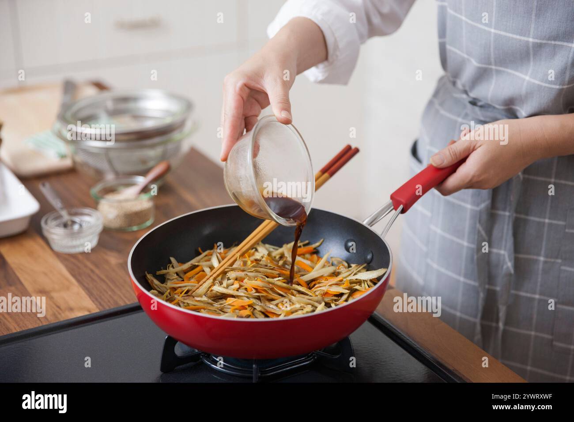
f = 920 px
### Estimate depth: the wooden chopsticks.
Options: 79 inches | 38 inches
38 inches

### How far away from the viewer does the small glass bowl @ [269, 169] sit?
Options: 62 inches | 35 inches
35 inches

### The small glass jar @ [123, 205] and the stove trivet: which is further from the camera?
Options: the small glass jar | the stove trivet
the small glass jar

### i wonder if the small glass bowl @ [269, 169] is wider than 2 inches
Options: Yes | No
Yes

